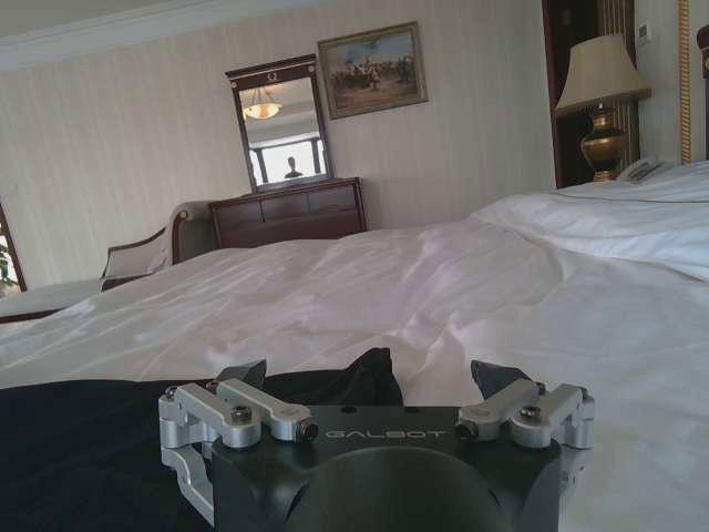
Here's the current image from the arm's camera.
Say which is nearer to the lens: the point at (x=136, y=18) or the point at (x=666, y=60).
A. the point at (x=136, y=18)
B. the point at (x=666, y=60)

B.

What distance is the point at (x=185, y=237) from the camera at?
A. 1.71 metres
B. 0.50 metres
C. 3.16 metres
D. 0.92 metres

C.

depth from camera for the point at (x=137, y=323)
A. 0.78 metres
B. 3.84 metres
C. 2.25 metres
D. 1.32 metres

A.

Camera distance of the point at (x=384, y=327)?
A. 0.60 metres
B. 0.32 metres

A.

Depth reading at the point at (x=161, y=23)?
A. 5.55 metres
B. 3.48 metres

B.

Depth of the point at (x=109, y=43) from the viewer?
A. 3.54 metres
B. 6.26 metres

A.

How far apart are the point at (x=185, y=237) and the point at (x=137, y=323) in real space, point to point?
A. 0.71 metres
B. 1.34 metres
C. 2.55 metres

C.

